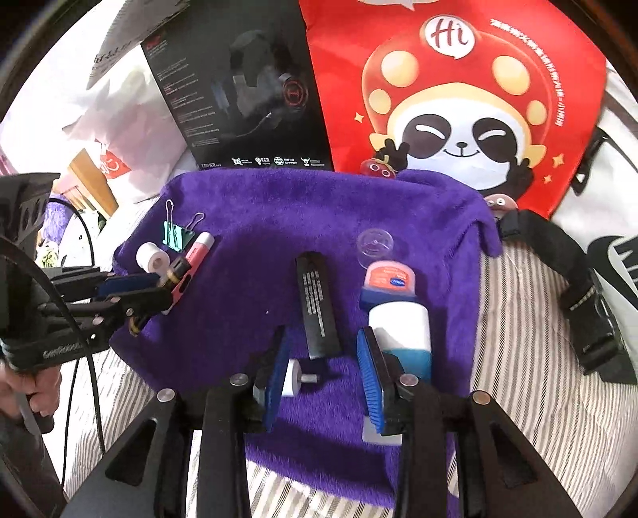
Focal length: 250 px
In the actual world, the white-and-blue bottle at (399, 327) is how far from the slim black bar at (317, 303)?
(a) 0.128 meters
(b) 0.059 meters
(b) 0.059 meters

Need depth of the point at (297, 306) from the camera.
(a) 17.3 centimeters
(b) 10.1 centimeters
(a) 17.3 centimeters

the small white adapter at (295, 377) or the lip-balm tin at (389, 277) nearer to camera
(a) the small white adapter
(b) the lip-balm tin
(a) the small white adapter

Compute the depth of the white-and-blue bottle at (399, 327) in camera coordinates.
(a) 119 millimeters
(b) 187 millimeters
(a) 119 millimeters

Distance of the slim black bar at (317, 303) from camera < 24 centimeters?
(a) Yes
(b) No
(a) Yes

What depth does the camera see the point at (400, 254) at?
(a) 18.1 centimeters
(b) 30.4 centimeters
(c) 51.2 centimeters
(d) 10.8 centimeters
(a) 18.1 centimeters

